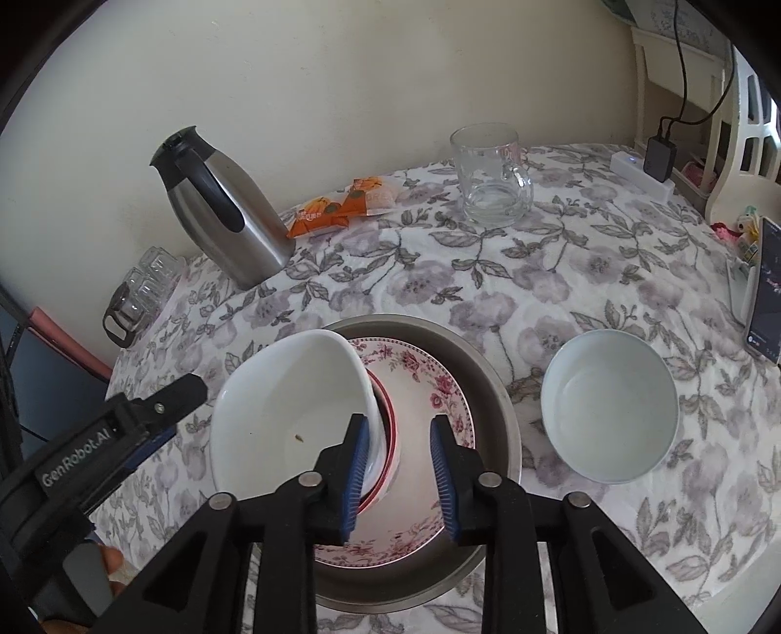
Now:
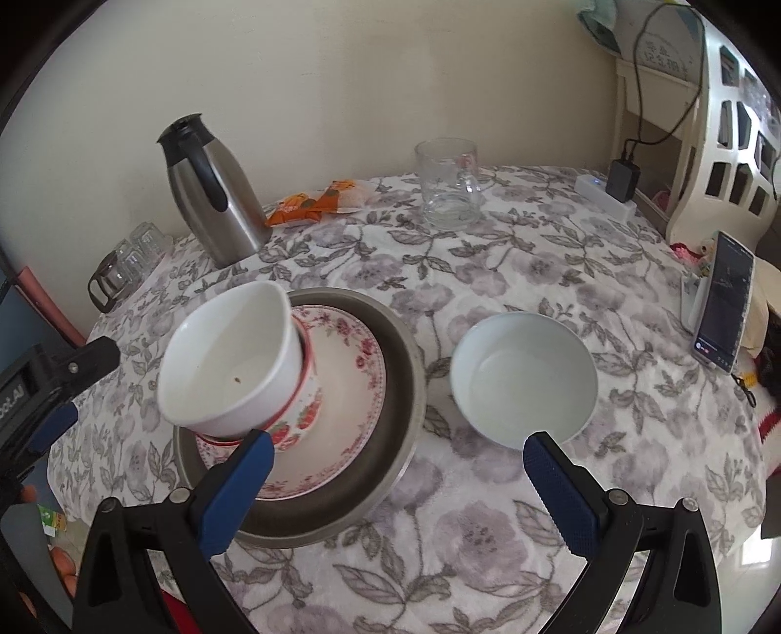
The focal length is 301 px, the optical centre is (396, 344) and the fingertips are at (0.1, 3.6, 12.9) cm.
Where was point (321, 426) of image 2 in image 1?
[403, 477]
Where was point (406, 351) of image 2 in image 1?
[493, 389]
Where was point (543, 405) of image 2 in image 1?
[628, 427]
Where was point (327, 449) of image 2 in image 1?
[415, 503]
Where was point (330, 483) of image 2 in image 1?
[429, 544]
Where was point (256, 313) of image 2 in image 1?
[315, 364]
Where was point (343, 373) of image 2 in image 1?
[417, 414]
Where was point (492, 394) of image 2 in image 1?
[576, 419]
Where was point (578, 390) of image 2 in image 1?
[658, 409]
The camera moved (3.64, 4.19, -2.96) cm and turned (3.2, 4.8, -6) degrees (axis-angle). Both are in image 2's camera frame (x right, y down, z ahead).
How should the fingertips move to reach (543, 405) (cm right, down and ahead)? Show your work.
Same point in image 1: (628, 427)
Lens distortion: too large to triangulate
Estimated depth ~ 21.9 cm
Right of the camera ~ 11.9 cm
Down from the camera ~ 5.0 cm
Offset = (right, down, depth) - fingertips = (11.9, 5.0, 21.9) - (0.1, 3.6, 12.9) = (11.8, 1.4, 9.0) cm
Between the fingers? no
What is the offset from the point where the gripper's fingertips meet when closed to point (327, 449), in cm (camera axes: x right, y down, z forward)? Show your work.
Same point in image 1: (415, 503)
Lens distortion: too large to triangulate
Estimated depth ~ 21.2 cm
Right of the camera ~ -5.1 cm
Down from the camera ~ 7.9 cm
Offset = (right, down, depth) - fingertips = (-5.1, 7.9, 21.2) - (0.1, 3.6, 12.9) = (-5.2, 4.3, 8.3) cm
Between the fingers? no
